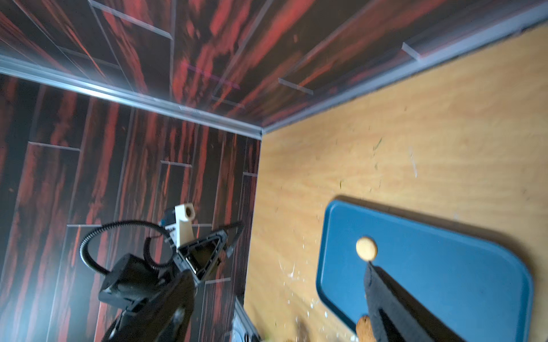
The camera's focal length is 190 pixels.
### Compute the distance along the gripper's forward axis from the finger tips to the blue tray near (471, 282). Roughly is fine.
That'd be 10 cm.

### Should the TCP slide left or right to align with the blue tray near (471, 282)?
Right, that's it.

